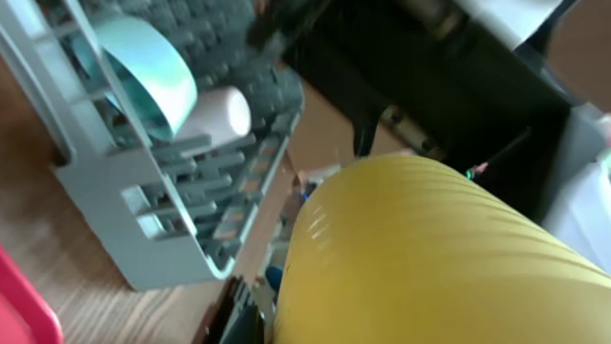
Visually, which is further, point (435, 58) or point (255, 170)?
point (255, 170)

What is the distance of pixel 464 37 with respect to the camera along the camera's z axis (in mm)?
180

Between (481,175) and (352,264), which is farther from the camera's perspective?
(481,175)

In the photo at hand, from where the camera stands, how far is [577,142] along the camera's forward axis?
159 mm

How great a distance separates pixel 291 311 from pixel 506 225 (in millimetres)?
39

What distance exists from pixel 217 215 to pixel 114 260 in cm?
13.4

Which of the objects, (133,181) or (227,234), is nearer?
(133,181)

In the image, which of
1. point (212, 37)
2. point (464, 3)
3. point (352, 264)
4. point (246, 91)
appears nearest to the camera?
point (352, 264)

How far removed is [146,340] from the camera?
445 mm

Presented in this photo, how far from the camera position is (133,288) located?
43.6 cm

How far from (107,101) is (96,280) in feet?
0.577

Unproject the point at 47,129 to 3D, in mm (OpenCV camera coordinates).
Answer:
(-231, -38, 365)

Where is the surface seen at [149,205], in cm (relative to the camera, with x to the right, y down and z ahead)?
(-14.5, 3.1, 38.5)

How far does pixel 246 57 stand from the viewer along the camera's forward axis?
0.679 m

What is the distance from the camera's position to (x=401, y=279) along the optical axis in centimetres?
6.0

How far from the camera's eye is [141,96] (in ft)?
1.128

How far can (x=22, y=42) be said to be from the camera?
0.307 m

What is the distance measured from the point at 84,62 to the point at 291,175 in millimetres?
668

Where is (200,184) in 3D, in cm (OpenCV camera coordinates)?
(-13.0, 1.5, 51.8)

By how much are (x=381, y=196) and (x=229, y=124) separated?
392 millimetres

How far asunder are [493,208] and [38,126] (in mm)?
391

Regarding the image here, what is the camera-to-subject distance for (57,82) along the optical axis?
0.321 meters

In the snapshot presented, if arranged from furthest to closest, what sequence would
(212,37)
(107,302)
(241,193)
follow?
(212,37), (241,193), (107,302)
